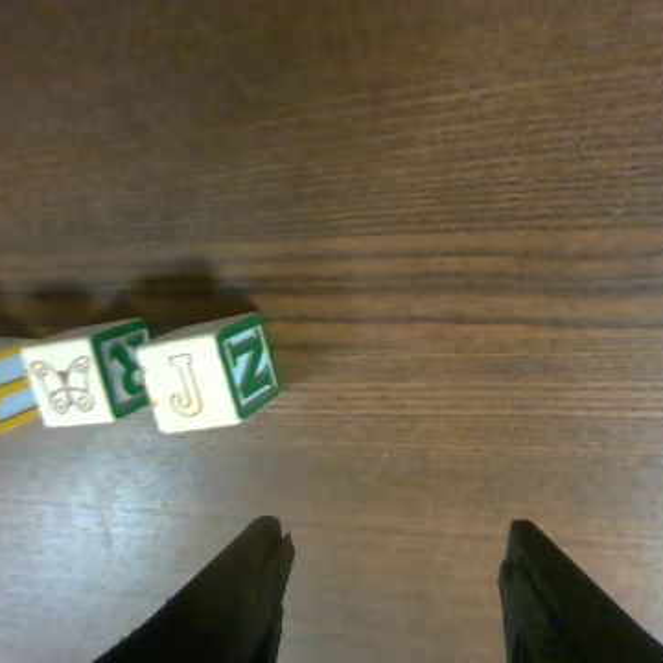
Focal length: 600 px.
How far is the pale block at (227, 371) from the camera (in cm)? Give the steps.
Actual size ≈ 4.0 cm
Endpoints: (148, 391), (273, 360)
Size in the image = sqrt((273 - 148)^2 + (391 - 360)^2) = 129 px
Depth = focal length * actual size / size in the image = 600 * 4.0 / 129 = 18.6 cm
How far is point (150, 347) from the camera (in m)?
0.182
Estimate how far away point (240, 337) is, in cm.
18.8
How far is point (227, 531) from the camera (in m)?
0.231
